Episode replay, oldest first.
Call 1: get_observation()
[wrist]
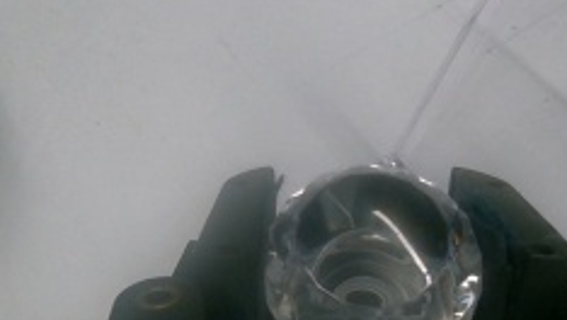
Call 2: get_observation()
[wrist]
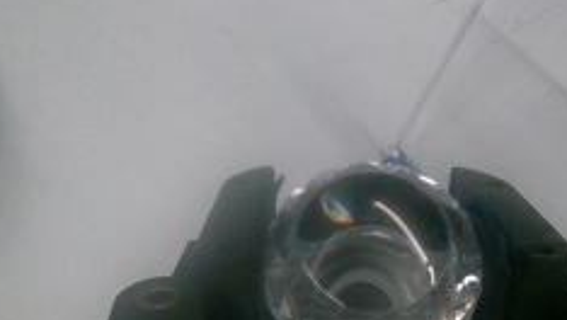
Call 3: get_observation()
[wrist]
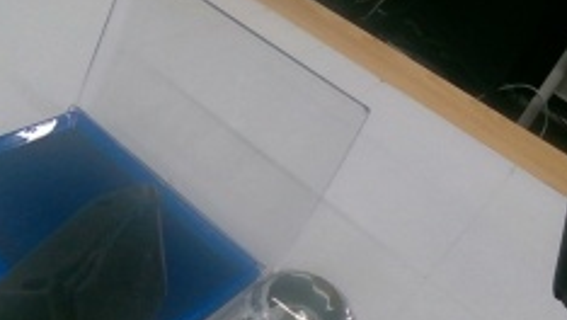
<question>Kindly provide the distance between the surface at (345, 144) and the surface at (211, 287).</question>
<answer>Approximately 8.0 cm.</answer>
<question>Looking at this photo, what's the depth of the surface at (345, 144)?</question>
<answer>Approximately 21.3 cm.</answer>
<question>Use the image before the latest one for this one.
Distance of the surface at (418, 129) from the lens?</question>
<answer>Approximately 18.3 cm.</answer>
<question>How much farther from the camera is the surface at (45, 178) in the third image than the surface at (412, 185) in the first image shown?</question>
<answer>15.0 cm.</answer>
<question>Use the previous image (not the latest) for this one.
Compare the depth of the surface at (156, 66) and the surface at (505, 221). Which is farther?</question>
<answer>The surface at (156, 66).</answer>
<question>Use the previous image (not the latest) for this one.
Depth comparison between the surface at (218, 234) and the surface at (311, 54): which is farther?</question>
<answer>The surface at (311, 54).</answer>
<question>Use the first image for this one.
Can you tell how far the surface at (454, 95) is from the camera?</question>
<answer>Approximately 19.2 cm.</answer>
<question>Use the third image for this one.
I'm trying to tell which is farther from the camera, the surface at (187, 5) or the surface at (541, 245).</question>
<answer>The surface at (541, 245).</answer>
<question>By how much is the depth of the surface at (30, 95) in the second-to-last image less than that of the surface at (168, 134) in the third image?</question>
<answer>5.5 cm.</answer>
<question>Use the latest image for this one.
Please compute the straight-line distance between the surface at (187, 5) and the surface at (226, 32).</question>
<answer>Approximately 2.3 cm.</answer>
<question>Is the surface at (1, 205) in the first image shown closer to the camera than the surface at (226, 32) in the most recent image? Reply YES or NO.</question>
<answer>YES.</answer>
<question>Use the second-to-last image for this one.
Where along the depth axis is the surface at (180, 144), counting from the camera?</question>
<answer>Approximately 18.6 cm.</answer>
